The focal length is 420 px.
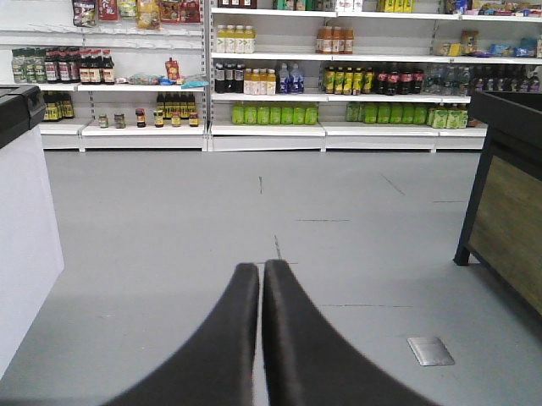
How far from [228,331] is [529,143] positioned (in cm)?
151.5

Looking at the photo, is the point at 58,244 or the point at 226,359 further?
the point at 58,244

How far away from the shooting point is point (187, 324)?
141.8 cm

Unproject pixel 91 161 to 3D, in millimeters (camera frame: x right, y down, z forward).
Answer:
(-1149, -154, 2843)

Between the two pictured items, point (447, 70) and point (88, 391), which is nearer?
point (88, 391)

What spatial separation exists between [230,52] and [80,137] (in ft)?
4.04

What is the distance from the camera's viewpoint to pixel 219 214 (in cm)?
218.7

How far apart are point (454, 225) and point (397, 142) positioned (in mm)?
1211

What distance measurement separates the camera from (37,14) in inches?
119.74

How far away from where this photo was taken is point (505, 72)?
3.29 metres

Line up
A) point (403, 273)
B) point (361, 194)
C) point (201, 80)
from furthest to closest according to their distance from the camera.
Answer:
1. point (201, 80)
2. point (361, 194)
3. point (403, 273)

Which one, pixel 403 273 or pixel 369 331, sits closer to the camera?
pixel 369 331

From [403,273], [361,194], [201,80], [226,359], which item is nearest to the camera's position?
[226,359]

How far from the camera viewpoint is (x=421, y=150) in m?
3.34

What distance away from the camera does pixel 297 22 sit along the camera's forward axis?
3.21 metres

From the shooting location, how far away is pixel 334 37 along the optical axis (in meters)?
3.11

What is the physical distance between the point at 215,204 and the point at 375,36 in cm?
196.8

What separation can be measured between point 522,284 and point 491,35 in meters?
2.62

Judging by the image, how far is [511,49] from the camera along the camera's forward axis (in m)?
3.32

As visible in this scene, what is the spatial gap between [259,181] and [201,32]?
133.5cm

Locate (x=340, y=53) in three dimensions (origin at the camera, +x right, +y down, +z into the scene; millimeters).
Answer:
(587, -989, 3168)

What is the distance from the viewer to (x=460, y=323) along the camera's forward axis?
58.46 inches

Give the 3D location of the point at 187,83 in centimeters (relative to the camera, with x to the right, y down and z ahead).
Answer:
(-54.0, -73.7, 304.4)
